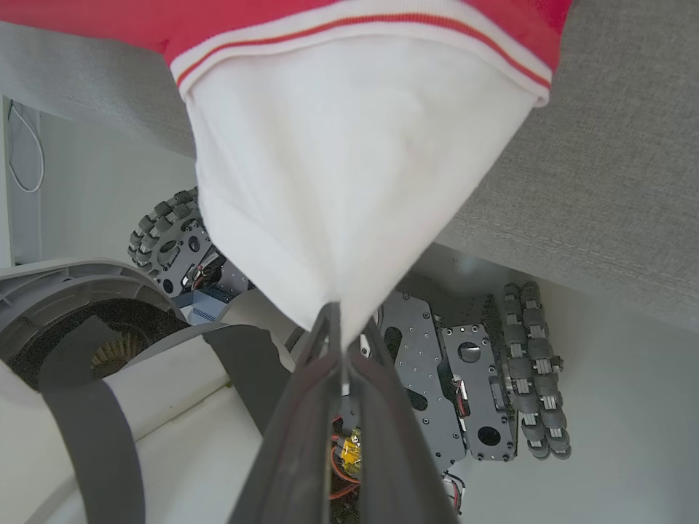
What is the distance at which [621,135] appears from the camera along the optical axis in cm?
14.0

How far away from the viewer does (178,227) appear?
58.1 centimetres

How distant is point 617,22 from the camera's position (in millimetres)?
128

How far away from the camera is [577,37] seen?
136 mm

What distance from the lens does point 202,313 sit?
23.13 inches

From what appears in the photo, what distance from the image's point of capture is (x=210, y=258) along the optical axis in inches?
22.71

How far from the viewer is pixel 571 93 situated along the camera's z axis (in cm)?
14.5

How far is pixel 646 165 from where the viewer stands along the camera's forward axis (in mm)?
138
